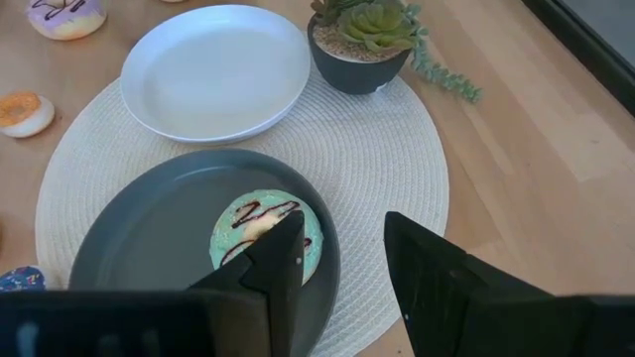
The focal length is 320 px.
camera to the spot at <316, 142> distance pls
~12.3 in
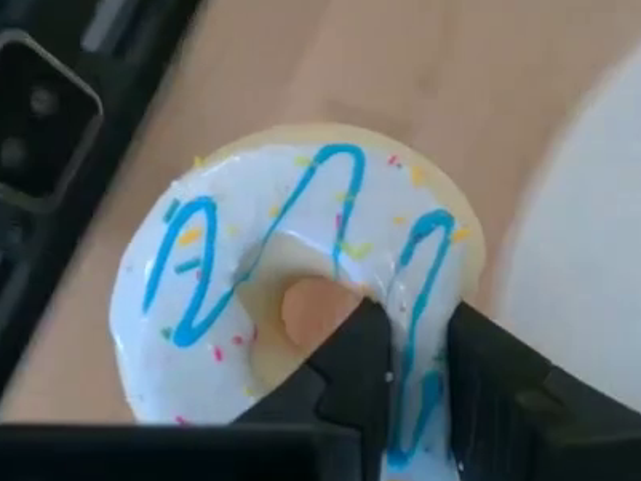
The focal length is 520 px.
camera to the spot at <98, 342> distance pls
~6.8 in
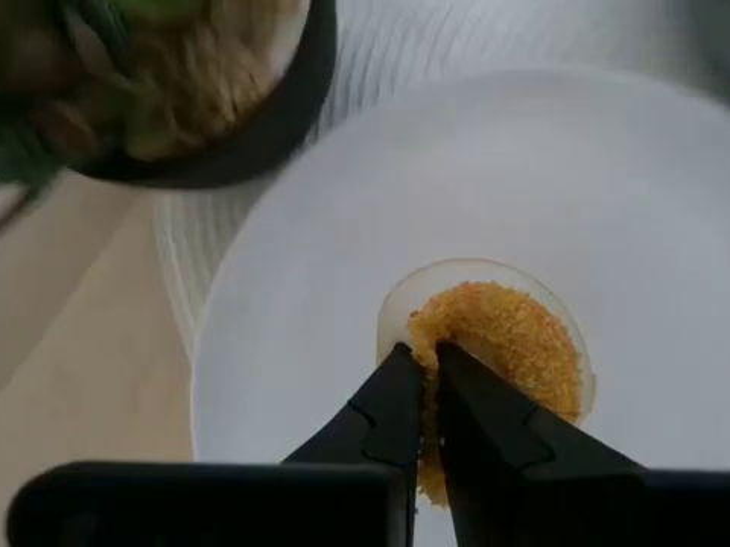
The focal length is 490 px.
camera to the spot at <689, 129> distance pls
~5.5 in
